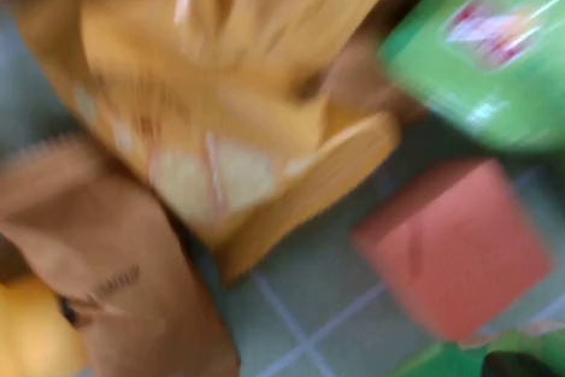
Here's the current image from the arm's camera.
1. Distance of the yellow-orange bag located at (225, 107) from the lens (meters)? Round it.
approximately 0.18 m
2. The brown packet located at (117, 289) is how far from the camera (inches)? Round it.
approximately 8 in
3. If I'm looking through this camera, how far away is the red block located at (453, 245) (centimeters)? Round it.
approximately 21 cm
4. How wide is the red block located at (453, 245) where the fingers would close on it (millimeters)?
approximately 44 mm
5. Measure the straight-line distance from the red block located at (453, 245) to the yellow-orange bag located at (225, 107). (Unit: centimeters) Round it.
approximately 8 cm
